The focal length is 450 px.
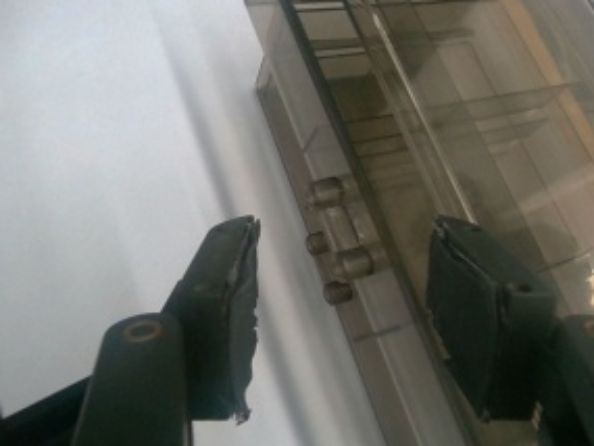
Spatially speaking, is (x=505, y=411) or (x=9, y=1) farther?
(x=9, y=1)

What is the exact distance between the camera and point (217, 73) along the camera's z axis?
0.26m

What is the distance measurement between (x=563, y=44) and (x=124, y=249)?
242 mm

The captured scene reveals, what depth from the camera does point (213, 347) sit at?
0.244 ft

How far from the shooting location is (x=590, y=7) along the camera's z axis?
21.3 cm

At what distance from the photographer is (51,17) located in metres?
0.25

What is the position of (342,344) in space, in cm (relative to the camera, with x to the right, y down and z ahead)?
(2.3, 6.1, 22.4)

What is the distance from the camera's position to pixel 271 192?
0.24m

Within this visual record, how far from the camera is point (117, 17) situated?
0.26 metres

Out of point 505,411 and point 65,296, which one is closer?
point 505,411

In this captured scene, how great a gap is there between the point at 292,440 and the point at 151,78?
0.660 ft

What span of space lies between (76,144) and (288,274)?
0.409 feet

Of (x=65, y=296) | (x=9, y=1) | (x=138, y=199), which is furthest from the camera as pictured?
(x=9, y=1)

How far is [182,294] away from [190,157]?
0.18 meters

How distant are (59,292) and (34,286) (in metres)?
0.01

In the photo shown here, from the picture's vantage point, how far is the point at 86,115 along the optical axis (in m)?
0.23

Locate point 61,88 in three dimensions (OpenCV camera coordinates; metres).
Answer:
(-0.122, -0.070, 0.237)

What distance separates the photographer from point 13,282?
19.8 cm

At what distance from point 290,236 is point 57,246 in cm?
11.1

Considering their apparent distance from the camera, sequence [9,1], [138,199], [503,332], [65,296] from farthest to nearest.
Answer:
[9,1] > [138,199] > [65,296] > [503,332]

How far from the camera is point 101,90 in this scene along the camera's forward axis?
0.24m

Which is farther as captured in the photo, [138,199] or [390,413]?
[138,199]

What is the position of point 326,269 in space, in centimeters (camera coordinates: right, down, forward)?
(1.4, 2.3, 21.9)
